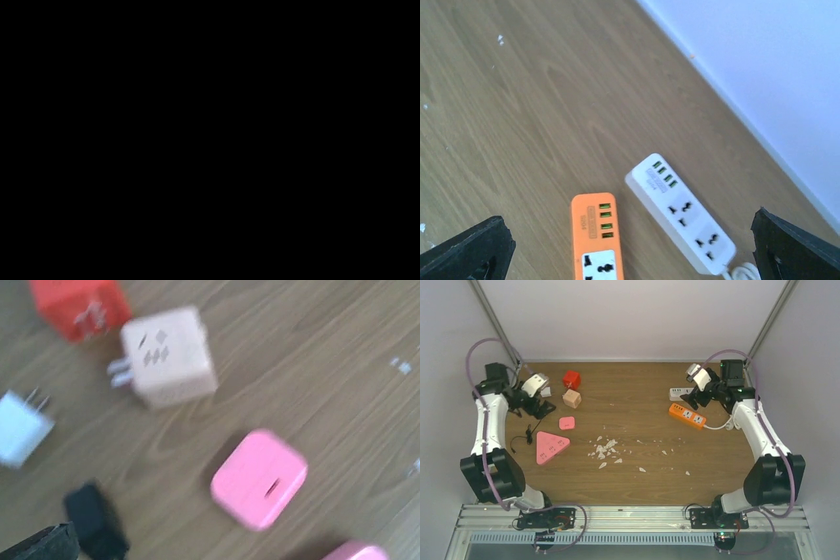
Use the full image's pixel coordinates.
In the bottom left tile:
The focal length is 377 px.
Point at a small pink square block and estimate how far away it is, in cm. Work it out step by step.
Position in the image: (258, 478)
Opposite edges: (232, 513), (286, 444)
Span in pixels = sqrt((286 - 232)**2 + (513 - 444)**2) = 88 px
True span ~ 6.7 cm
Depth = focal length * true span / span in pixels = 377 * 6.7 / 88 = 28.7 cm
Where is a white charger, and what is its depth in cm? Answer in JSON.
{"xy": [9, 430], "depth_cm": 28.8}
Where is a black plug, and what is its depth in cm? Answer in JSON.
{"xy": [94, 522], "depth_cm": 24.5}
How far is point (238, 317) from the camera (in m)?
0.34
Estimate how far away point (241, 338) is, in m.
0.34
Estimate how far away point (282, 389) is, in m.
0.32
